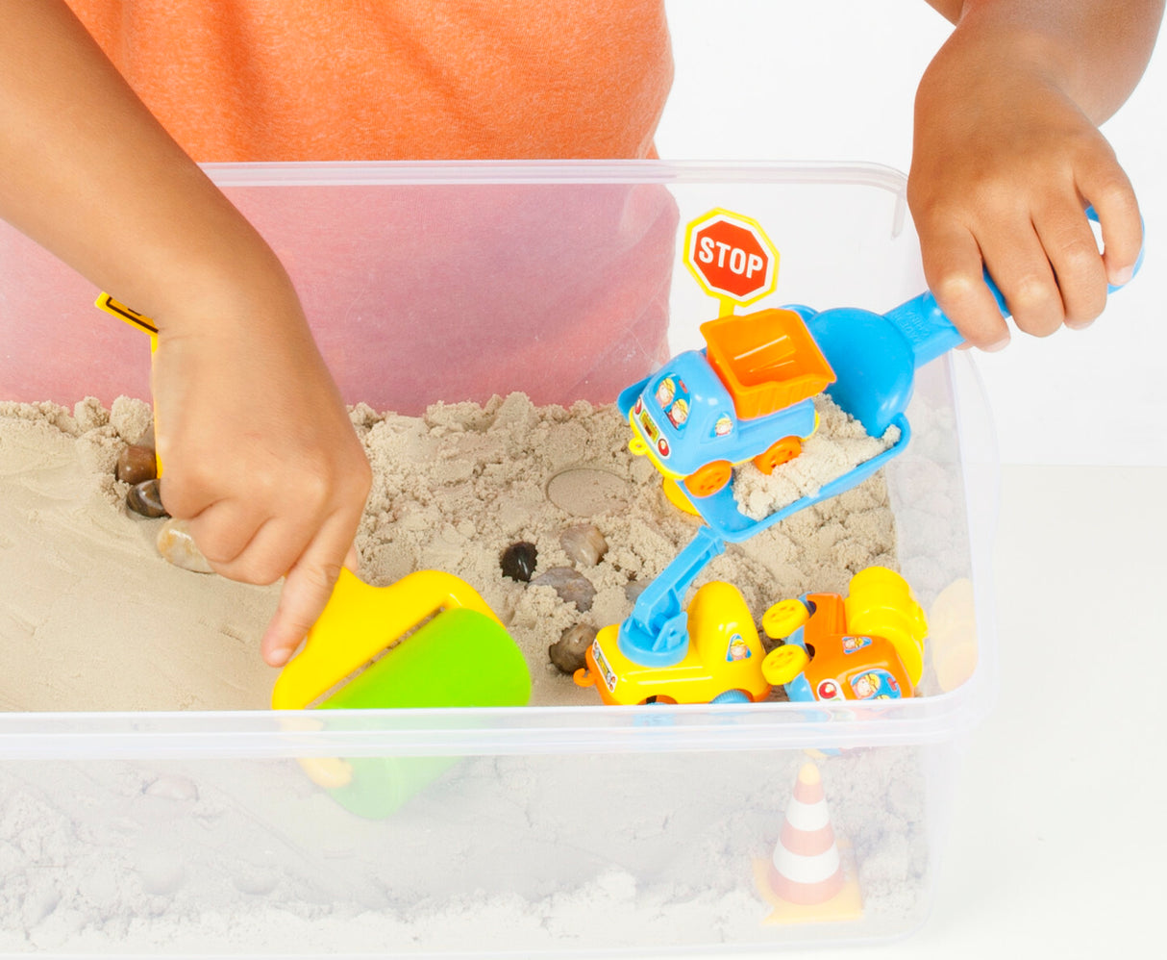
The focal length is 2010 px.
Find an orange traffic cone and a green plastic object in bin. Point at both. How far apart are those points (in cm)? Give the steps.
Orange traffic cone: pixel (808, 863), depth ≈ 74.1 cm
Green plastic object in bin: pixel (403, 675), depth ≈ 76.4 cm
Offset across the image ≈ 16.6 cm
Depth offset = 76.4 - 74.1 = 2.3 cm
Straight-line distance = sqrt(offset across the image^2 + depth offset^2) = sqrt(16.6^2 + 2.3^2) = 16.8 cm
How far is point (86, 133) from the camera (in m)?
0.679
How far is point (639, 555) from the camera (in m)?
0.873
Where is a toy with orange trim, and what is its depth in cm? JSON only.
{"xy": [730, 401], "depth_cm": 71.6}
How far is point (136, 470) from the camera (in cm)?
88.3
